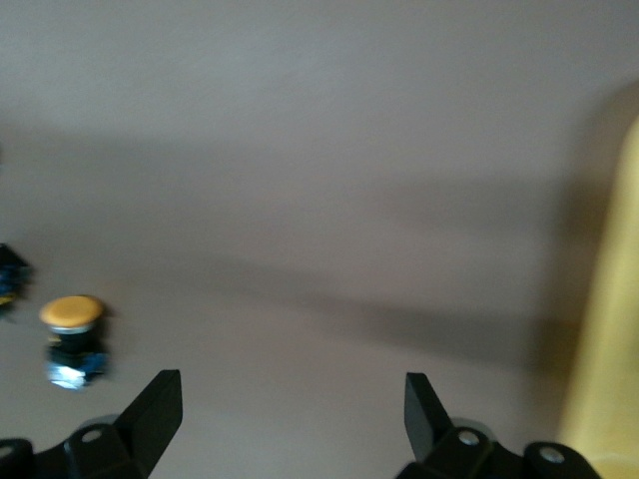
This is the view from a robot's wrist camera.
[request] For the spot at (106, 297) and the spot at (374, 119), whose distance to the camera is larger?
[reply] The spot at (106, 297)
[request] Estimate the camera's range to the spot at (39, 173). (in millimetres)
[reply] 316 mm
[request] Which lies at the greater depth: the spot at (268, 196) or the spot at (385, 50)?
[reply] The spot at (268, 196)
[request] what is distance of the spot at (111, 135) to the camera
(in millimetres)
[reply] 288 mm
